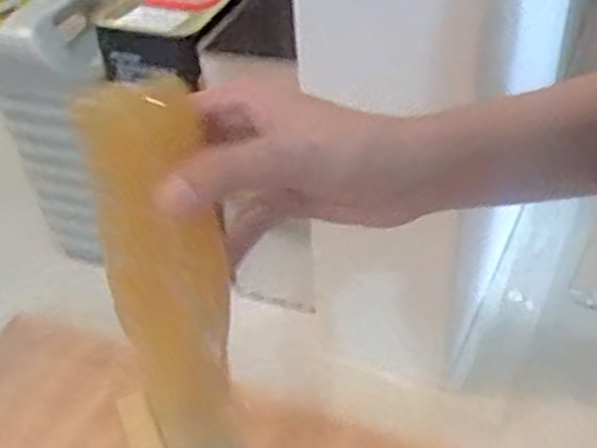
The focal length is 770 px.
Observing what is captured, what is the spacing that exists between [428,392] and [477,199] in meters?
0.280

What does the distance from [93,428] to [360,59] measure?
0.331 m

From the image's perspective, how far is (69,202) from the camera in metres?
0.687

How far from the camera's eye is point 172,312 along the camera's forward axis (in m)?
0.325

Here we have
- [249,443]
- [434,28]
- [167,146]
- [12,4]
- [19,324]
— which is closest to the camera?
[167,146]

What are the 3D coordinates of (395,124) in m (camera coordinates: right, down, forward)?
(0.042, -0.042, 0.326)

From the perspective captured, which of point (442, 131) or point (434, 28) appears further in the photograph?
point (434, 28)

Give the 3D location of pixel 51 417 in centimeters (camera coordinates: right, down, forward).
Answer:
(-18.3, 14.3, 57.2)

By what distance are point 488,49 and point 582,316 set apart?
0.298 metres

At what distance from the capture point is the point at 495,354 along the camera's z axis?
2.026 ft

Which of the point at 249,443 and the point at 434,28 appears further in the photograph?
the point at 249,443

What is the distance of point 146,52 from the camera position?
1.808 ft

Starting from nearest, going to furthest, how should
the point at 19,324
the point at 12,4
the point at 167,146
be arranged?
1. the point at 167,146
2. the point at 19,324
3. the point at 12,4

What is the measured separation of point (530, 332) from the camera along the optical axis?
636mm

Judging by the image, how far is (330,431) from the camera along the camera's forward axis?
0.567 metres

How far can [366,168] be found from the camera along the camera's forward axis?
0.317 metres

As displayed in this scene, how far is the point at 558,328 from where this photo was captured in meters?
0.636

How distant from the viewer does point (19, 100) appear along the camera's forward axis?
628 mm

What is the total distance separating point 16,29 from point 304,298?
30.8 cm

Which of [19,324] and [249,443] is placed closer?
[249,443]

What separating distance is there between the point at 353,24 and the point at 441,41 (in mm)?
51

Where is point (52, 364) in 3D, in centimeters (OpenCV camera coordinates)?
(-19.2, 11.0, 60.6)

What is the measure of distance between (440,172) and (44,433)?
0.381 meters
